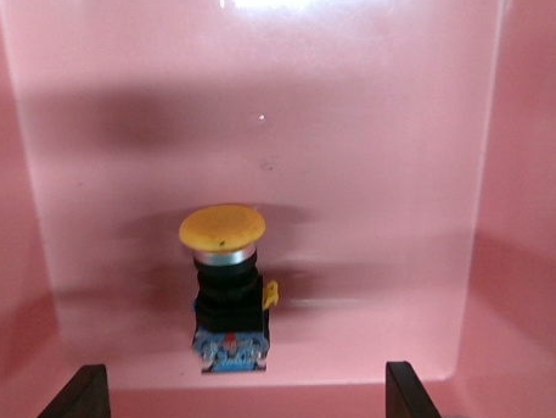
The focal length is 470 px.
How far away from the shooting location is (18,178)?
219 millimetres

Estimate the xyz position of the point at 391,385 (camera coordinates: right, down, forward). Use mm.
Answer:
(34, 53, 142)

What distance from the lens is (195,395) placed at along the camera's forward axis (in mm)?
269

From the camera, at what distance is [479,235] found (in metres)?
0.231

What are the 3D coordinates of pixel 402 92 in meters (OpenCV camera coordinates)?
(0.057, -0.053, 0.214)

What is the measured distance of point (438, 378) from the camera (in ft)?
0.886

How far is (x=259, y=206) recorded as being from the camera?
9.17 inches

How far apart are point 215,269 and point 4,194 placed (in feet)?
0.331

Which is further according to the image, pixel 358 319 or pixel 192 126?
pixel 358 319

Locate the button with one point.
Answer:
(226,293)

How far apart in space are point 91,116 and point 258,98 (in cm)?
7.7

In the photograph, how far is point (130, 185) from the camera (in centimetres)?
22.7

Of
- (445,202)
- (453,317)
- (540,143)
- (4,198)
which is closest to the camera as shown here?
(540,143)

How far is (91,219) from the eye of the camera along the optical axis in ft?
0.765

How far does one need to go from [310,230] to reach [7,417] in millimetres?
165

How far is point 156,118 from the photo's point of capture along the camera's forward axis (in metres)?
0.216

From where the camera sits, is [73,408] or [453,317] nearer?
[73,408]

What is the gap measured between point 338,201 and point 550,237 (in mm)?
93
